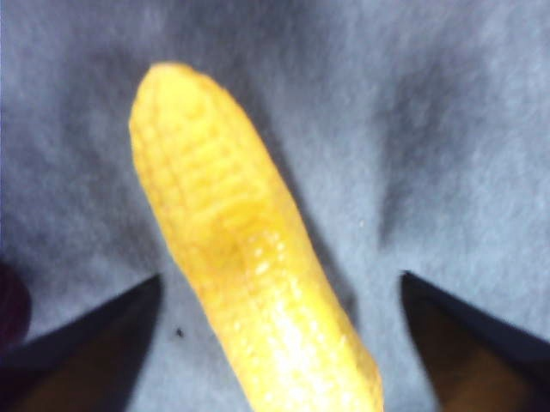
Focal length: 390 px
Does the hand have to go higher or lower in its camera image to point at the yellow corn cob at column 226, row 212? Reply in plain English. In the wrist camera image, pointing straight at the yellow corn cob at column 226, row 212 requires the gripper to move up.
How far into the scene is the yellow corn cob at column 226, row 212, counting from the camera? Give it in centimetres. Reply in plain English. The range from the camera to the yellow corn cob at column 226, row 212 is 10.1 cm.
Does the yellow corn cob at column 226, row 212 appear on the left or right relative to the tool tip? Reply in plain English. From the hand's current position, the yellow corn cob at column 226, row 212 is to the left.
